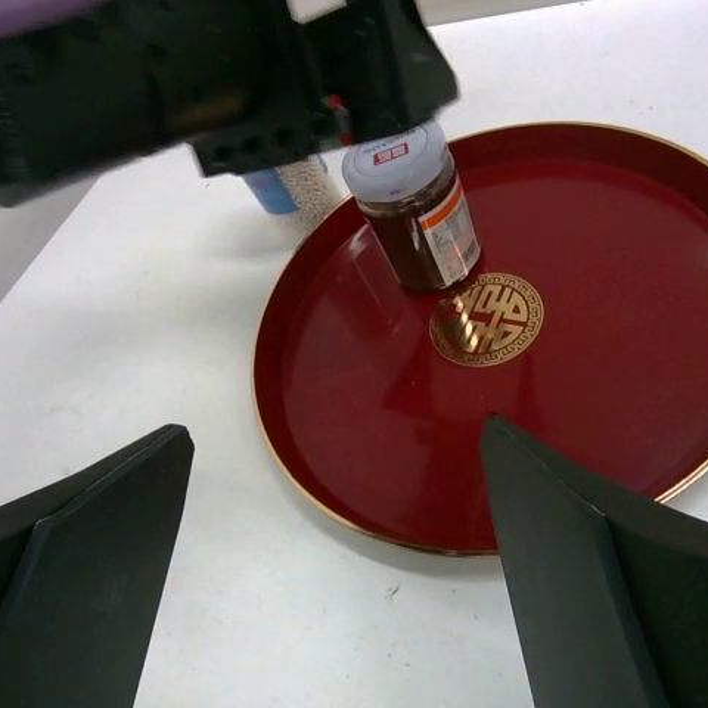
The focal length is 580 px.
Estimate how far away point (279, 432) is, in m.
0.36
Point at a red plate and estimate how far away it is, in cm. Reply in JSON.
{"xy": [624, 306], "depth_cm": 32.4}
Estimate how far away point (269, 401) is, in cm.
37.1
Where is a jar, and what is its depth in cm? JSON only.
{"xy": [401, 177], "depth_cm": 30.9}
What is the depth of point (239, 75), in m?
0.21
